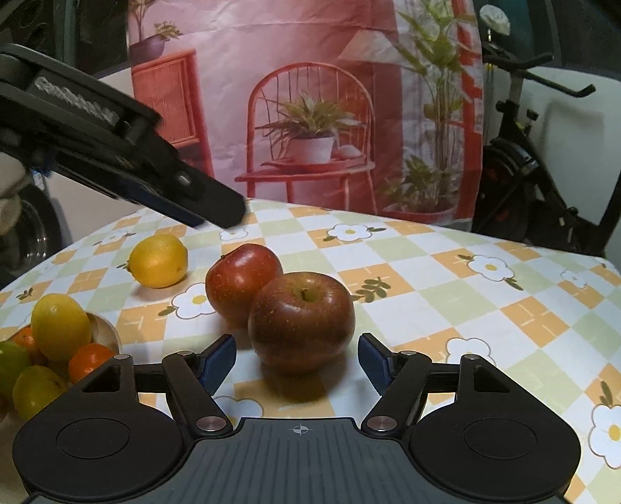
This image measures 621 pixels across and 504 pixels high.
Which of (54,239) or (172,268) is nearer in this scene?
(172,268)

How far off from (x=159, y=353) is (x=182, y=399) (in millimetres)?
160

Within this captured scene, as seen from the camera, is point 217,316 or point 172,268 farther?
point 172,268

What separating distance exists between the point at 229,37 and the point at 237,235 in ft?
2.246

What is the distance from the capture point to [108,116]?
68mm

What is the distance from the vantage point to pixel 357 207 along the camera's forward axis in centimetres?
97.9

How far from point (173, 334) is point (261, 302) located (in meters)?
0.105

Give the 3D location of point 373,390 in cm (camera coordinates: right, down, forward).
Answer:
(4.6, 7.2, 16.1)

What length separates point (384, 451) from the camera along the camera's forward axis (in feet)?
0.153

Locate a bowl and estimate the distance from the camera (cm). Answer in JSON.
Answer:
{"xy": [105, 330], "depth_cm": 19.0}

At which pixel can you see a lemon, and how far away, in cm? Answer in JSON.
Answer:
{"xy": [158, 261], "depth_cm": 25.6}

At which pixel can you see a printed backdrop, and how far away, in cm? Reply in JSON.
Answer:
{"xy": [311, 116], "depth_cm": 79.7}

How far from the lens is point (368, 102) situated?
0.798 metres

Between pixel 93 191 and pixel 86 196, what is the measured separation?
4.5cm

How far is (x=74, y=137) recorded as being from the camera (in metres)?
0.066

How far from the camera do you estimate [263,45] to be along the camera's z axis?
2.142ft

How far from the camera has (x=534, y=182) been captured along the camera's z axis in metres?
0.795

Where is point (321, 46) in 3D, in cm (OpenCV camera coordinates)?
(7.3, -67.9, 68.0)

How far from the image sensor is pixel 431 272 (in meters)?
0.265

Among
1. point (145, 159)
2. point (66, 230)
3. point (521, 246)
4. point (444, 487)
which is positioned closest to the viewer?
point (444, 487)
